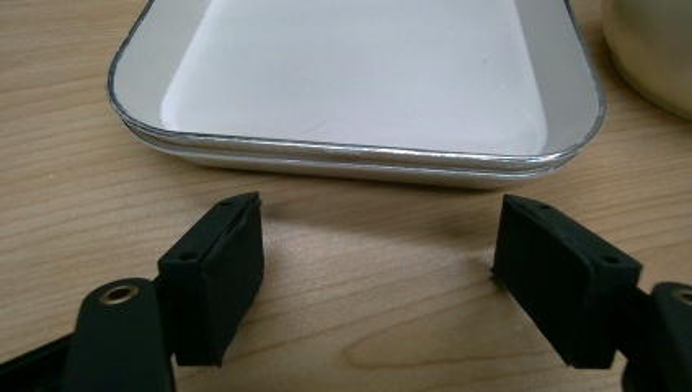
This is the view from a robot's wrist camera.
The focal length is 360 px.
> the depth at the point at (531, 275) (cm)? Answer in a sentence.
The point at (531, 275) lies at roughly 7.6 centimetres from the camera.
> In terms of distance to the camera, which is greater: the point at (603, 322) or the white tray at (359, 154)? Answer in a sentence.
Given the point at (603, 322) and the white tray at (359, 154), the farther one from the lens is the white tray at (359, 154).
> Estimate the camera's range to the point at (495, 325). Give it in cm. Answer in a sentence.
In camera coordinates, the point at (495, 325) has a depth of 9.8 centimetres.
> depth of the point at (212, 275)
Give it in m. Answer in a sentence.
Seen from the camera, the point at (212, 275) lies at a depth of 0.066 metres.
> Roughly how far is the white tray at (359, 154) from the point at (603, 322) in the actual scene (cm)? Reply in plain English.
Straight-line distance, the white tray at (359, 154) to the point at (603, 322): 6.3 centimetres.
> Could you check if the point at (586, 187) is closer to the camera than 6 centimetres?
no
